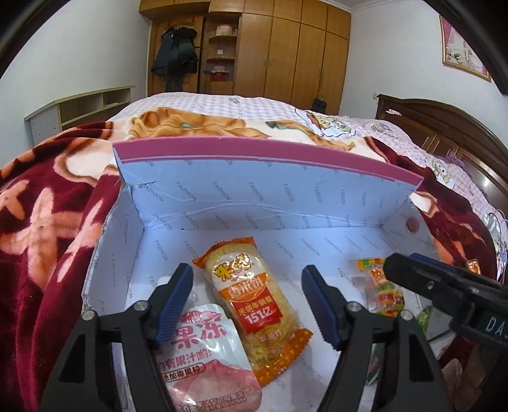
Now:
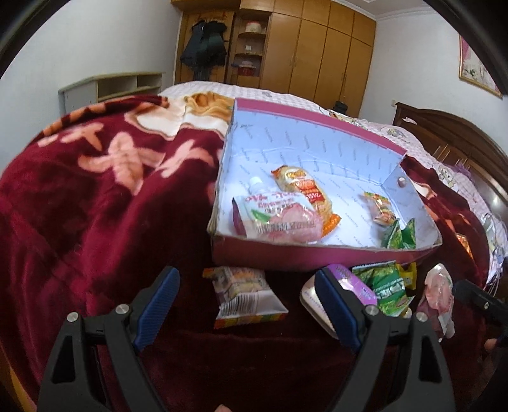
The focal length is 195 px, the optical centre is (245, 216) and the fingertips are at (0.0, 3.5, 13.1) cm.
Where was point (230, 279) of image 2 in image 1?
out of view
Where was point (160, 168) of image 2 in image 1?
[68, 249]
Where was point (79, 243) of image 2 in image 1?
out of view
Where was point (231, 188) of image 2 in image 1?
[137, 293]
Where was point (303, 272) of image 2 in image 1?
out of view
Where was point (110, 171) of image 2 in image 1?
[26, 255]
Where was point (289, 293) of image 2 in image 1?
out of view
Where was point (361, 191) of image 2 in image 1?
[353, 251]
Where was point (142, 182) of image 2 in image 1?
[53, 270]
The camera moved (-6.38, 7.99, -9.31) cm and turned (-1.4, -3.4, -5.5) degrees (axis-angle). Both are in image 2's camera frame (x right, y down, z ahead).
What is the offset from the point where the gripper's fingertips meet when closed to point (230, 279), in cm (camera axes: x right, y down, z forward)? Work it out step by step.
Match in image 1: out of view, so can't triangulate
Depth: about 12.1 cm
Right of the camera: about -1.0 cm
Down from the camera: about 4.1 cm
From the fingertips = (right, down, depth) - fingertips = (-1.0, 4.1, 12.1) - (0.0, 3.5, 13.1) = (-1.0, 0.6, -1.0) cm
Would the fingertips close on that exact spot? yes
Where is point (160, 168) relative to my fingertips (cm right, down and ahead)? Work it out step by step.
Match in image 1: (68, 249)
Lens distortion: too large to triangulate
Depth: about 24.6 cm
Right of the camera: about -11.8 cm
Down from the camera: about -6.7 cm
From the fingertips = (right, down, depth) - fingertips = (-11.8, -6.7, 24.6) - (0.0, 3.5, 13.1) = (-11.8, -10.2, 11.5) cm
Would the fingertips close on that exact spot? no
